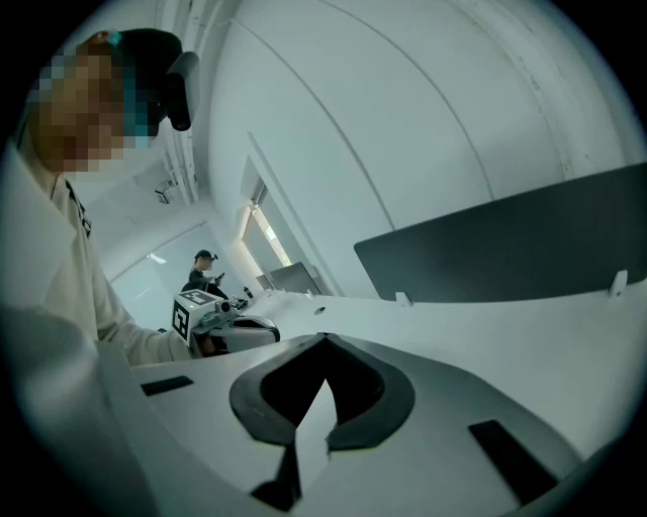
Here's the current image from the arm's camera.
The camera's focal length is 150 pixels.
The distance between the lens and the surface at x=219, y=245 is 235.1 centimeters.
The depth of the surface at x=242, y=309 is 174.5 centimeters.
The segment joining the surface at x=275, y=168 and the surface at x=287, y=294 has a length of 103.3 centimeters.
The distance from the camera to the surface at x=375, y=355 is 7.6 centimeters.
